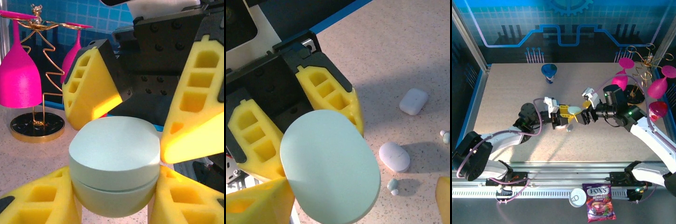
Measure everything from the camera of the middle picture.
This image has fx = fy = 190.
- Right or left: which way to slide the gripper toward the white case at <395, 156>?
- right
- Please estimate how far the white case at <395, 156> lies ahead of the gripper tips along its pointing axis.
- 7.5 inches
